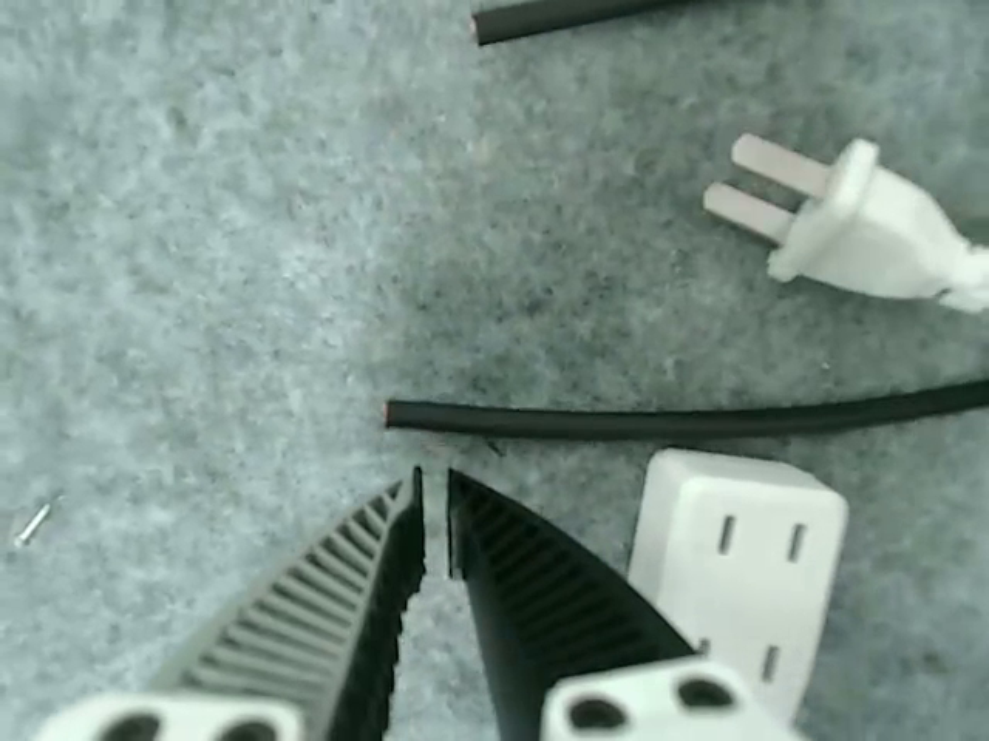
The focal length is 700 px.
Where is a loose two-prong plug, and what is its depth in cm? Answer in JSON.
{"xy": [858, 232], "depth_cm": 10.5}
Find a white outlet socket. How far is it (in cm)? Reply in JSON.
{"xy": [742, 564], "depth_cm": 11.6}
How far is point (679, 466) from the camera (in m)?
0.120
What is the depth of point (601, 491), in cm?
13.4
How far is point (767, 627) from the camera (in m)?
0.116
